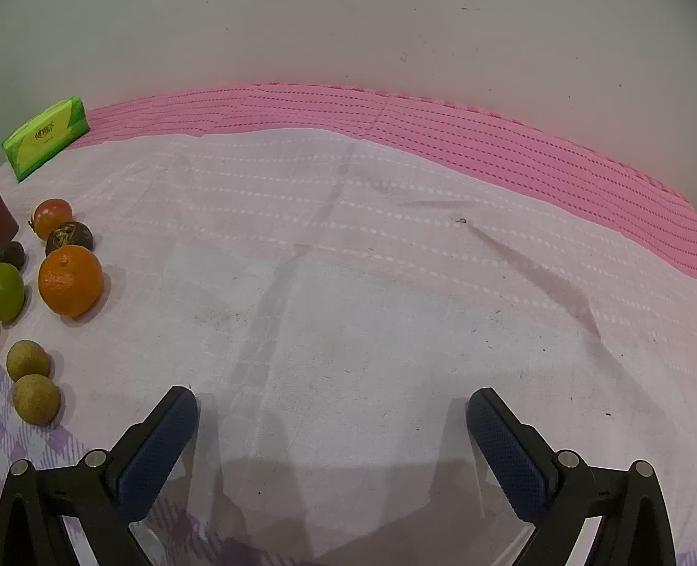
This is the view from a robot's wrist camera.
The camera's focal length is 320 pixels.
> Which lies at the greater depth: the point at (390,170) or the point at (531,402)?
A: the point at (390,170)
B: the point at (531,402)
A
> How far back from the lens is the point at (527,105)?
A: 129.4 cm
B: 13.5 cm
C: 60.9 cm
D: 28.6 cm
D
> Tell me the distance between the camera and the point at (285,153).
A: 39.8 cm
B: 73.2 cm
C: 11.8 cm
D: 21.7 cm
D
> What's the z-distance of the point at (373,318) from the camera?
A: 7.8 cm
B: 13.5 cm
B
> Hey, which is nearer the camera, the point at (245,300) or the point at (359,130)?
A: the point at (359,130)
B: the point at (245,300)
B
